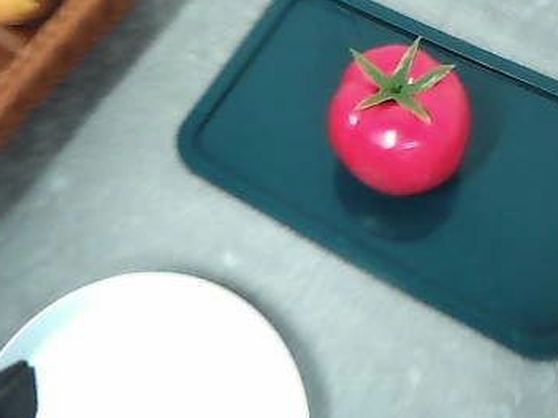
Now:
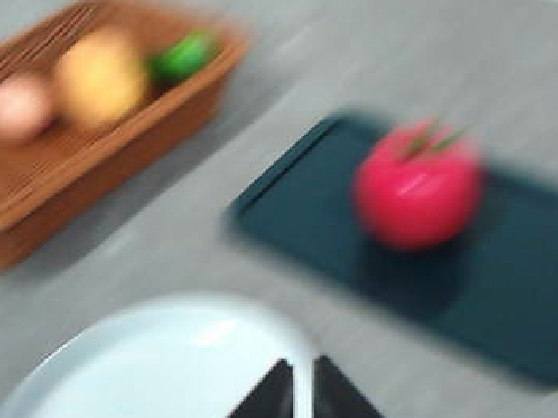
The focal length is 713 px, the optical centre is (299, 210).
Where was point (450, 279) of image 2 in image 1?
[440, 227]
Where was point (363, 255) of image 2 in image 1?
[340, 195]
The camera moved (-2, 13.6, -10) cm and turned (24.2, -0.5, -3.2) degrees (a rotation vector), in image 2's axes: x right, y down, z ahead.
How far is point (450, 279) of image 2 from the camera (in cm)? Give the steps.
Match in image 1: (440, 227)
Lens distortion: small
Without the rotation = (440, 227) rotated by (-24.2, 0.5, 3.2) degrees = (452, 561)
Shift in y = 561 - 279 = 282 px
Pixels from centre = 561 - 210 = 351 px
Depth = (focal length × move down - pixels from centre × move ahead) / shift = (713 × 13.6 - 351 × (-10)) / 282 = (9696.8 - (-3510)) / 282 = 13206.8 / 282 = 46.8 cm
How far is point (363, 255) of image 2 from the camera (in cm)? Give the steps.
Match in image 1: (340, 195)
Lens distortion: small
Without the rotation = (340, 195) rotated by (-24.2, 0.5, 3.2) degrees = (342, 515)
Shift in y = 515 - 255 = 260 px
Pixels from centre = 515 - 210 = 305 px
Depth = (focal length × move down - pixels from centre × move ahead) / shift = (713 × 13.6 - 305 × (-10)) / 260 = (9696.8 - (-3050)) / 260 = 12746.8 / 260 = 49.0 cm
